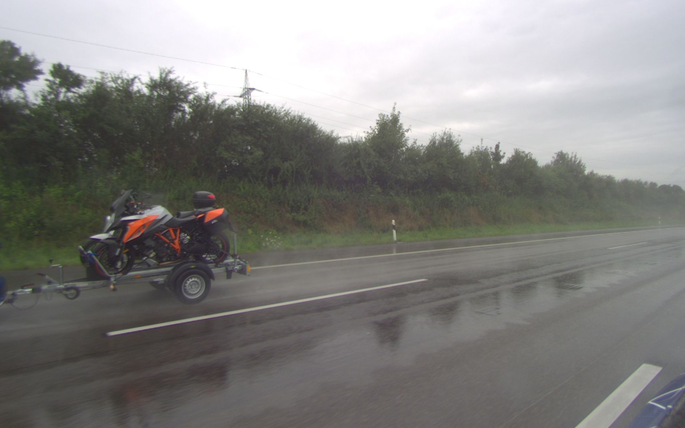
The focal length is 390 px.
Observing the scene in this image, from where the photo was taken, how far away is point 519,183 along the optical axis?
39.2m

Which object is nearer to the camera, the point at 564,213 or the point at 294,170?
the point at 294,170

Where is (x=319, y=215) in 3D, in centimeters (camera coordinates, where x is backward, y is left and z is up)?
(-2156, 125, -9)

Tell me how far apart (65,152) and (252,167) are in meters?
8.09

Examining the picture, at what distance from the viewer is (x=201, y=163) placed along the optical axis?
2009 centimetres

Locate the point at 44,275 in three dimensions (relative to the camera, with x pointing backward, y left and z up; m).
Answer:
(-5.08, 3.83, -0.76)

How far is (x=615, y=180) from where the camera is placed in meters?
57.7

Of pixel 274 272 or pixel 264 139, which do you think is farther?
pixel 264 139

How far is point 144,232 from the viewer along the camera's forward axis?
692cm

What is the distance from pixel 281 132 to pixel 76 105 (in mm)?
10287

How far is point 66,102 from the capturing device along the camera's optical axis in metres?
15.8

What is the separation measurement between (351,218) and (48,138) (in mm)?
14091

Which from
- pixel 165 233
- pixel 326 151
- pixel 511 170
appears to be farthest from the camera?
pixel 511 170

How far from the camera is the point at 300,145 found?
76.8 feet

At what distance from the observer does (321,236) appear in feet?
59.3

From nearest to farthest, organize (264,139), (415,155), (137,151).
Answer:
1. (137,151)
2. (264,139)
3. (415,155)

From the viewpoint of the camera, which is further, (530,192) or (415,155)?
(530,192)

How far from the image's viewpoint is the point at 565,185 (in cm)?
4574

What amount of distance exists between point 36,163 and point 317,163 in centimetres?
1379

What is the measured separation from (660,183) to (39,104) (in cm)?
8704

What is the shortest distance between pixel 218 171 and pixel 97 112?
5.59 meters

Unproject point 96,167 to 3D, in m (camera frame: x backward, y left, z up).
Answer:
(-17.77, 11.12, 2.03)

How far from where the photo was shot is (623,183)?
61.1 meters
